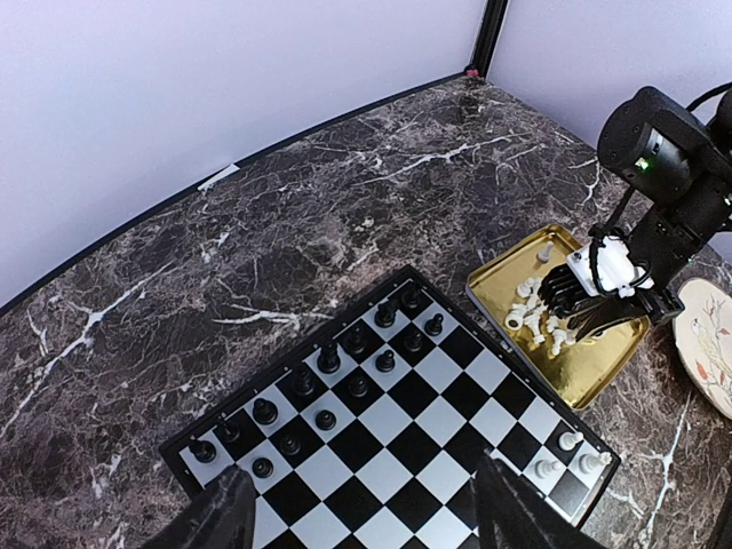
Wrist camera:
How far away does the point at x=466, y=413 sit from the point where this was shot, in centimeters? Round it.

30 cm.

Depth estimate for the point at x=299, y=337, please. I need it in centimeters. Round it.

34 cm.

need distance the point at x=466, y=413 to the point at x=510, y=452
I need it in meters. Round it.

0.05 m.

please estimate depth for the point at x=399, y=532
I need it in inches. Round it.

9 in.

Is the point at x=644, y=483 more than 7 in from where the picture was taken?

Yes.

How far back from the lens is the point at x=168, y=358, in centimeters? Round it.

32 cm.

